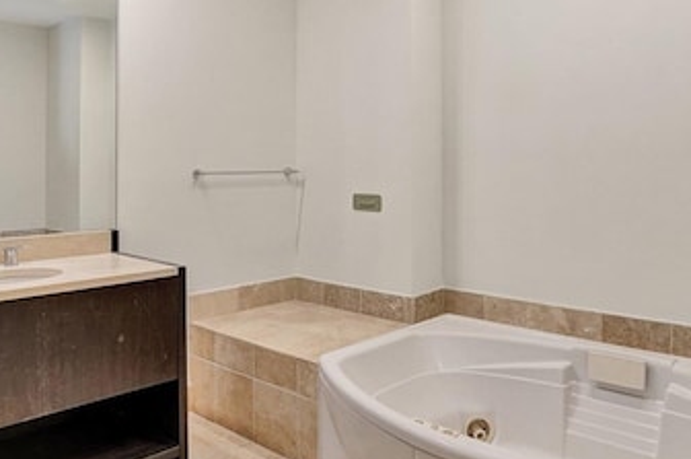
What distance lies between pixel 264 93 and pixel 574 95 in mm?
1612

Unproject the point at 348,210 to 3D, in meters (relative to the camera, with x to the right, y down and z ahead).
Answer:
(0.02, -0.10, 3.46)

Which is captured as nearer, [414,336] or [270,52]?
[414,336]

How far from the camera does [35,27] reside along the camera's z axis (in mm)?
2760

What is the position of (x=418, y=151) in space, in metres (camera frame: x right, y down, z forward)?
(0.35, -0.38, 3.16)

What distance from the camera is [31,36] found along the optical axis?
9.03 ft

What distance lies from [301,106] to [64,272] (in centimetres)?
160

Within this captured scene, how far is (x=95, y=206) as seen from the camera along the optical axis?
2.98 meters

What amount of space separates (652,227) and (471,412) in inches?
41.1

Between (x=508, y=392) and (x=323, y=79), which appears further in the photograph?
(x=323, y=79)

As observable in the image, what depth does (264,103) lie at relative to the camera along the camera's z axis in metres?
3.53

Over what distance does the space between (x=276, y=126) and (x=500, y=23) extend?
1.32 m

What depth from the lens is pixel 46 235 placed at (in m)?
2.84

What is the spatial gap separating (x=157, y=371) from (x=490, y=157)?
171 centimetres

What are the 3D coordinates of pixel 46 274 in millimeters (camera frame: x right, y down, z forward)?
(-1112, 158, 2577)

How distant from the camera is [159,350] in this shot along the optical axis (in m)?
2.61

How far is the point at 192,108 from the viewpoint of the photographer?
3.23 meters

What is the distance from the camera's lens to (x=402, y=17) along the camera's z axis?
3107 millimetres

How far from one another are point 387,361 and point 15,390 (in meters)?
1.33

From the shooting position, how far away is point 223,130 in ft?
11.0

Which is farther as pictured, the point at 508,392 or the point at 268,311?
the point at 268,311
